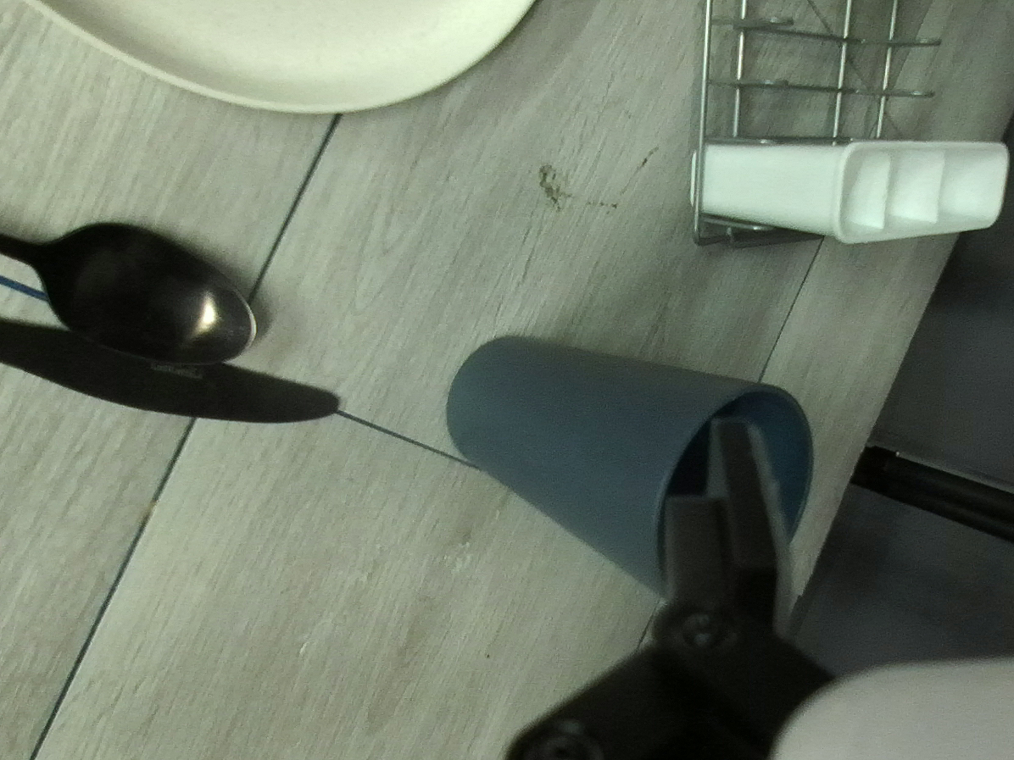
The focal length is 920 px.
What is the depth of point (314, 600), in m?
0.391
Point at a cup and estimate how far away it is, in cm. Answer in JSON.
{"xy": [587, 415], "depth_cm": 32.8}
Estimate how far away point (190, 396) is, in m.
0.329
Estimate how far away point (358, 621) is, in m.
0.410
